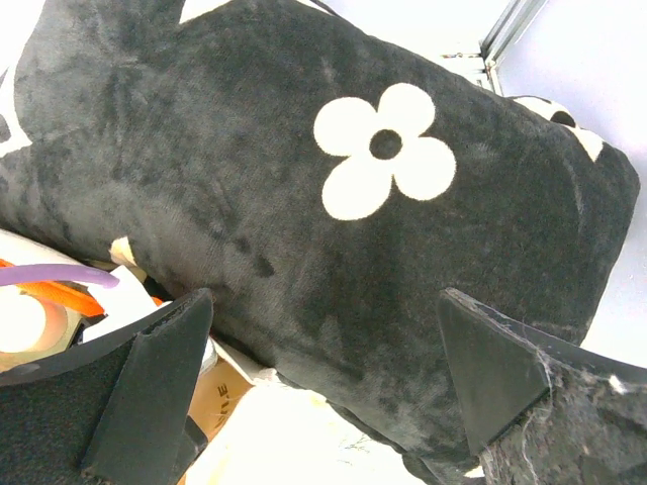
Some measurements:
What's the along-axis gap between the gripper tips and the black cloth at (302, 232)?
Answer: 4.3 in forward.
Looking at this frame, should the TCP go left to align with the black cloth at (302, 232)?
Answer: Yep
